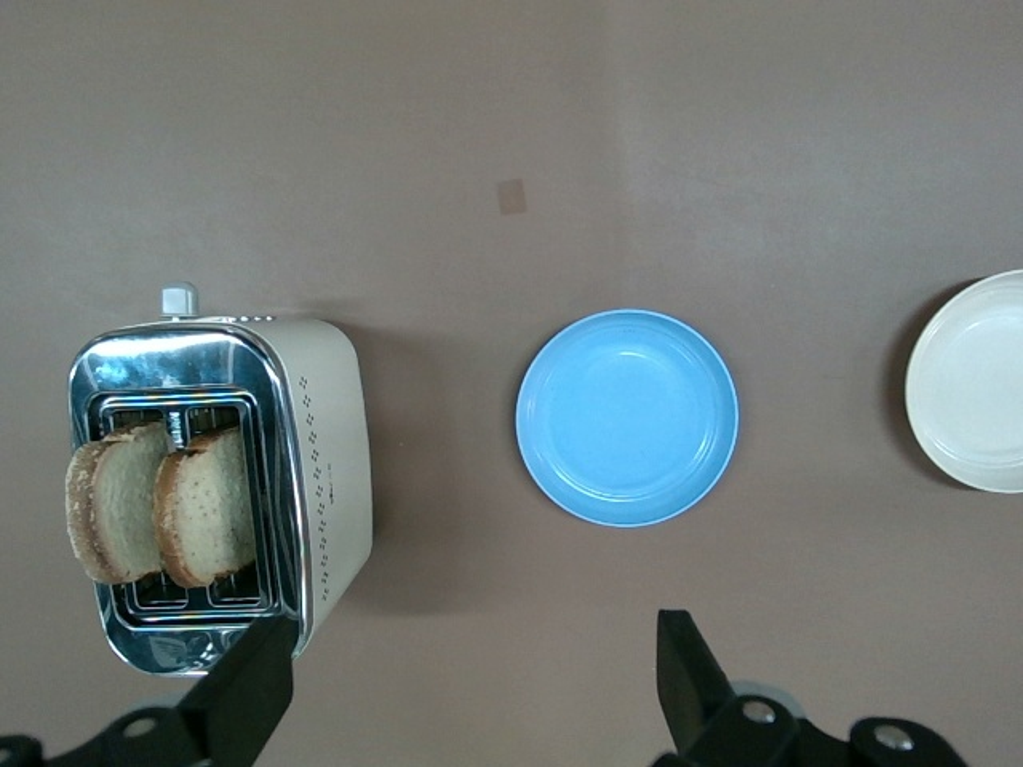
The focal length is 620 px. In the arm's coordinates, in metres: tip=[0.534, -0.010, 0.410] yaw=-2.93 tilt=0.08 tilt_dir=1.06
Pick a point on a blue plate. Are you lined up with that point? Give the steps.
Blue plate: at (627, 416)
Spot straight below the gripper: (528, 394)
Gap right in the picture ≈ 0.091 m
Gap up in the picture ≈ -0.024 m
Picture right, in the arm's axes = (cos(yaw), sin(yaw)) = (cos(-2.93), sin(-2.93)) = (-0.978, -0.210)
Picture up, in the arm's axes = (-sin(yaw), cos(yaw)) = (0.210, -0.978)
Move = gap right · picture right + gap up · picture up = 0.091 · (-0.978, -0.210) + (-0.024) · (0.210, -0.978) = (-0.094, 0.004) m
Target = tip + move = (0.534, -0.010) + (-0.094, 0.004) = (0.440, -0.006) m
Distance to move = √((-0.094)² + 0.004²) = 0.094 m
Lined up (within 0.02 m)? 0.094 ≥ 0.02, so no
